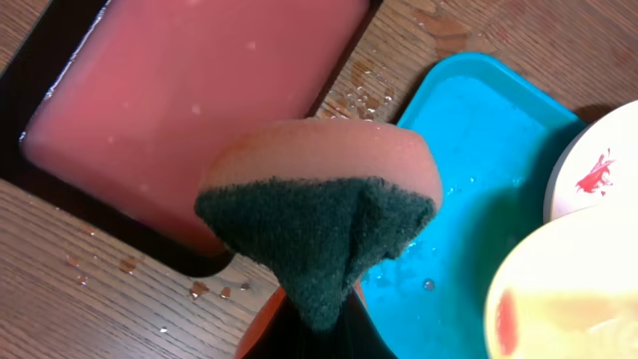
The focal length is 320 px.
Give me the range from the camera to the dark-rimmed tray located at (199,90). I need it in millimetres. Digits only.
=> 253
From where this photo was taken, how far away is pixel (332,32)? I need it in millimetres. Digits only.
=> 265
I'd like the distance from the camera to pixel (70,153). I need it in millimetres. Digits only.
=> 239
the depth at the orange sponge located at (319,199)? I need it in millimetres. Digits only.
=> 62
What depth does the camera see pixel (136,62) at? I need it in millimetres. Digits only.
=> 247
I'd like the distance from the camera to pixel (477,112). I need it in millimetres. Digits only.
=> 281
